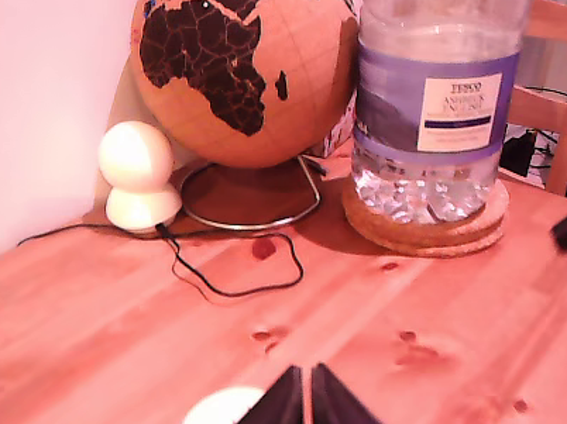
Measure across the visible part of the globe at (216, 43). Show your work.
True span ≈ 22.5 cm
Edges: (132, 37), (354, 55)
Span in pixels = √((354 − 132)² + (55 − 37)²) = 223 px
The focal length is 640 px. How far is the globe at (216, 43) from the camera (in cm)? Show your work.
Depth = focal length × true span ÷ span in pixels = 640 × 22.5 ÷ 223 = 64.6 cm
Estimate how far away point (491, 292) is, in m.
0.618
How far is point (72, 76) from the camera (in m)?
0.673
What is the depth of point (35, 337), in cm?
56.9
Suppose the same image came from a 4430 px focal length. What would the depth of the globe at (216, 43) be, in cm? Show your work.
Depth = focal length × true span ÷ span in pixels = 4430 × 22.5 ÷ 223 = 447.0 cm
